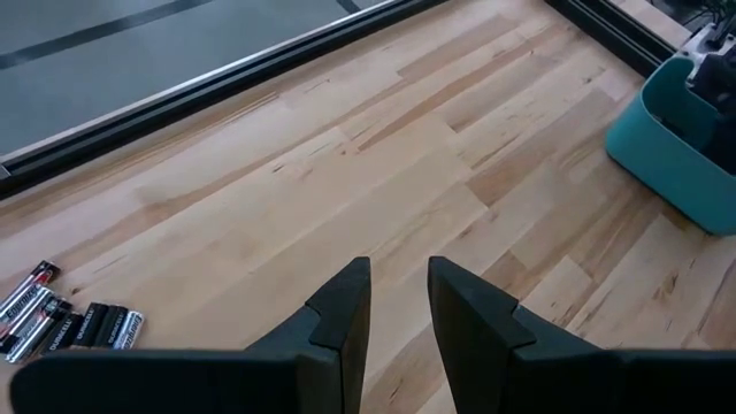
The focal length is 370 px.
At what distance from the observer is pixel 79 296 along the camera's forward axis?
297 millimetres

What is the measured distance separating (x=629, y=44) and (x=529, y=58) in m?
0.170

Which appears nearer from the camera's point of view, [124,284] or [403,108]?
[124,284]

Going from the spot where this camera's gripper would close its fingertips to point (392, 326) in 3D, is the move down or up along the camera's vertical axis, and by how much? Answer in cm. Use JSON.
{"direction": "down", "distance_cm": 8.3}

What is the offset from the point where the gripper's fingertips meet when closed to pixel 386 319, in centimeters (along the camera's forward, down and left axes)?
(21.9, 7.7, -0.5)

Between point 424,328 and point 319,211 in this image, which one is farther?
point 319,211

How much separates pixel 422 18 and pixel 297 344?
0.557m

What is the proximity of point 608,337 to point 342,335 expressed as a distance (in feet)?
1.268

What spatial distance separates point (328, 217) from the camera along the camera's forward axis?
36.4 centimetres

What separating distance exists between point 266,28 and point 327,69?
1.488 m

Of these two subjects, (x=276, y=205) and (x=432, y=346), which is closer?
(x=432, y=346)

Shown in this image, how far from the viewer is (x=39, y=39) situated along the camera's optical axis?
1476 millimetres

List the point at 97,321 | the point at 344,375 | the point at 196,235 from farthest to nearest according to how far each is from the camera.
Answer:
the point at 196,235 > the point at 97,321 > the point at 344,375

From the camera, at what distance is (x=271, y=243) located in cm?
34.4

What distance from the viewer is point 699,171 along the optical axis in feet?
1.271

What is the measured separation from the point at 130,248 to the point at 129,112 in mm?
143

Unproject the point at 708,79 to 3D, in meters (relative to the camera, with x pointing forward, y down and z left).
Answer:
(0.381, -0.134, -0.349)

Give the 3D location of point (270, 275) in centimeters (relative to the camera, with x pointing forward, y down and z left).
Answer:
(33.0, 5.8, 8.8)

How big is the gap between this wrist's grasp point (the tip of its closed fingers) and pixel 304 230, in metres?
0.255

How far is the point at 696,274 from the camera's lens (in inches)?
15.85

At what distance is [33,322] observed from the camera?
0.274 meters

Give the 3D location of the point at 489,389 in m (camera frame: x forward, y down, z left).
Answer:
(0.067, 0.032, -0.021)

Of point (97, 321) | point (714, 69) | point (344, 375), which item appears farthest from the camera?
point (714, 69)

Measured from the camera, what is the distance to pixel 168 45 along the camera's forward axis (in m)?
1.574

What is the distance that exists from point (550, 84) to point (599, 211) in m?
0.193

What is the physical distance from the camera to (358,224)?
1.199 ft

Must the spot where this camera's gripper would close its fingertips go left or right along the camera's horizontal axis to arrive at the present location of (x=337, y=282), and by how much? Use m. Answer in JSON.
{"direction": "left", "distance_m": 0.018}
